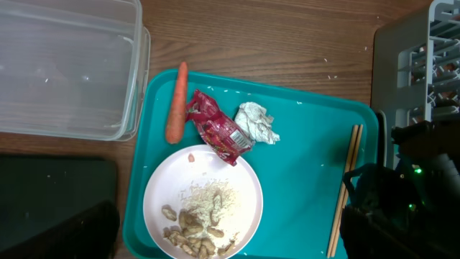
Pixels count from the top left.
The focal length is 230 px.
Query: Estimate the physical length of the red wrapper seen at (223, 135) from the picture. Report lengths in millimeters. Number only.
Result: 115
